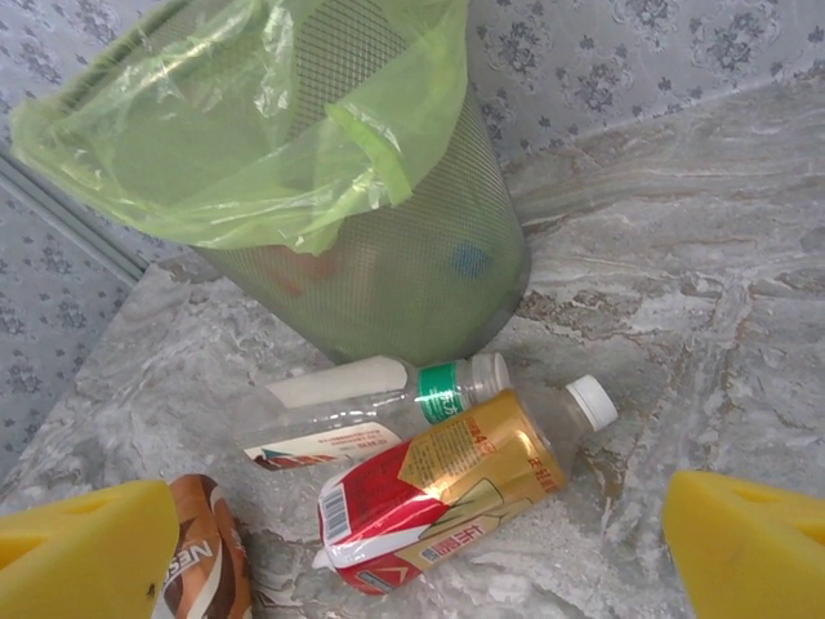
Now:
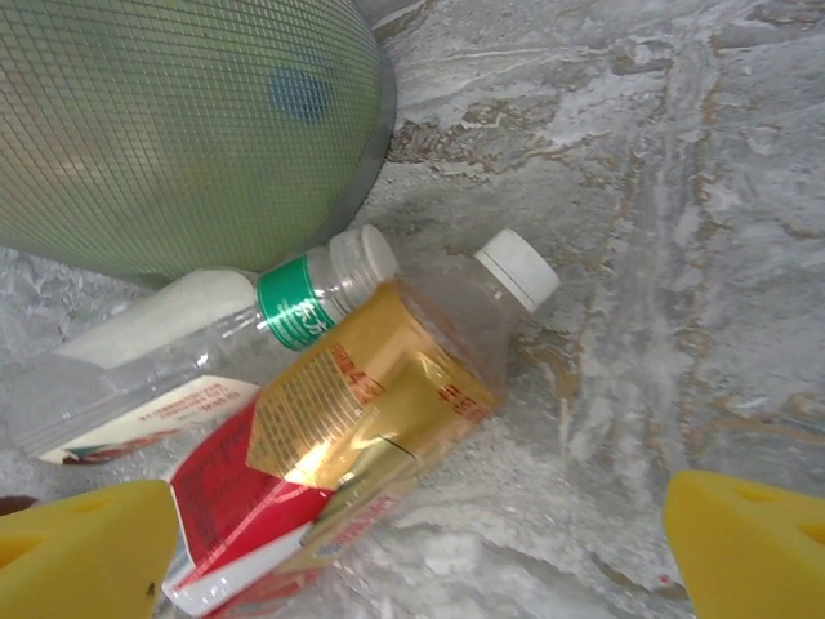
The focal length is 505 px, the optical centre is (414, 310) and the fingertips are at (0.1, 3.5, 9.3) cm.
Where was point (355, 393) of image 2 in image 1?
[477, 448]
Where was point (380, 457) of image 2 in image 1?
[484, 493]
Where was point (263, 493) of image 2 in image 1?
[405, 496]
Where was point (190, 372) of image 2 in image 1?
[365, 417]
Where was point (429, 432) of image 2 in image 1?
[517, 485]
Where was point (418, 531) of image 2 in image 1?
[487, 568]
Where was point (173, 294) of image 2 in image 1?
[362, 366]
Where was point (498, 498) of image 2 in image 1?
[550, 556]
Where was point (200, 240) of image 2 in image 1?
[381, 337]
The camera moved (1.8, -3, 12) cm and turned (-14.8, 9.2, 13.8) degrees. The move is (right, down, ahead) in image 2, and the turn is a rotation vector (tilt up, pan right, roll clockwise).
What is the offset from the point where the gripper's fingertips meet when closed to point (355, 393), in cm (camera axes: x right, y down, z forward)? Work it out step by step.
Same point in image 1: (477, 448)
Lens distortion: small
Corrected for the turn = (477, 448) rotated by (14.8, -9.2, -13.8) degrees = (410, 306)
Shift in y = 306 − 393 = -87 px
Pixels from centre = 306 − 310 = -4 px
Depth = (focal length × move down − pixels from centre × move ahead) / shift = (505 × (-3) − (-4) × 12) / (-87) = (-1515 − (-48)) / (-87) = -1467 / (-87) = 16.9 cm
Right of the camera = (x − centre x) × depth / focal length = (355 − 414) × 16.9 / 505 = -2.0 cm
Down from the camera = (y − centre y) × depth / focal length = (393 − 310) × 16.9 / 505 = 2.8 cm
Offset = (right, down, depth) − fingertips = (-2.0, 2.8, 16.9) − (0.1, 3.5, 9.3) = (-2.1, -0.7, 7.6) cm
Is that point where the fingertips would close? no
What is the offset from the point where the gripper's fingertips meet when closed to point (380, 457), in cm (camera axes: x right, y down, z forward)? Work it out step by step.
Same point in image 1: (484, 493)
Lens distortion: small
Corrected for the turn = (484, 493) rotated by (14.8, -9.2, -13.8) degrees = (425, 344)
Shift in y = 344 − 457 = -113 px
Pixels from centre = 344 − 310 = 34 px
Depth = (focal length × move down − pixels from centre × move ahead) / shift = (505 × (-3) − 34 × 12) / (-113) = (-1515 − 408) / (-113) = -1923 / (-113) = 17.0 cm
Right of the camera = (x − centre x) × depth / focal length = (380 − 414) × 17.0 / 505 = -1.1 cm
Down from the camera = (y − centre y) × depth / focal length = (457 − 310) × 17.0 / 505 = 4.9 cm
Offset = (right, down, depth) − fingertips = (-1.1, 4.9, 17.0) − (0.1, 3.5, 9.3) = (-1.2, 1.4, 7.7) cm
Is that point where the fingertips would close? no
